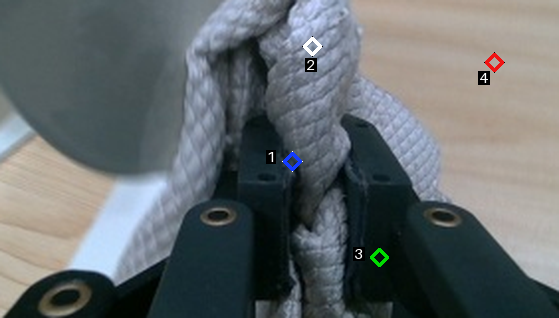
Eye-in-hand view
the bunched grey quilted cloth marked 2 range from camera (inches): 3
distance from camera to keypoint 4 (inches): 9
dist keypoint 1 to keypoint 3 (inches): 1
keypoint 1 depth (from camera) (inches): 3
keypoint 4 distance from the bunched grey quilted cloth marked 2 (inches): 7
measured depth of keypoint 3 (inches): 3
